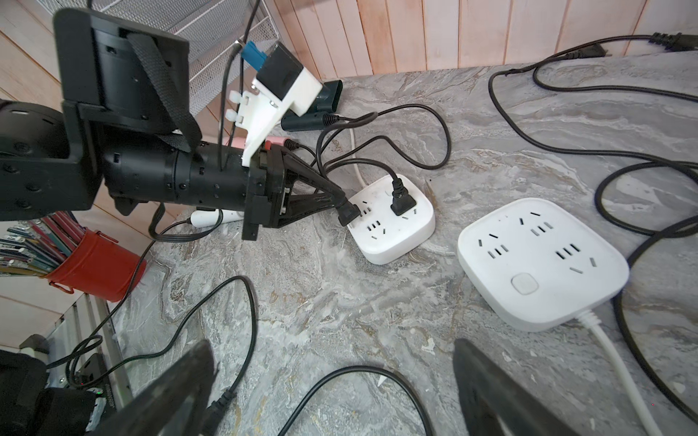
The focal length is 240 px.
How far is the white power strip @ (386, 235) from the end of the gripper fingers? No need to be exact. Reply in plain English.
The gap from the gripper tips to the white power strip @ (386, 235) is around 20 centimeters.

From fingertips to the black plug @ (403, 202), what's the distance? No need to be exact. Reply in plain English.
The black plug @ (403, 202) sits 21 centimeters from the gripper's fingertips.

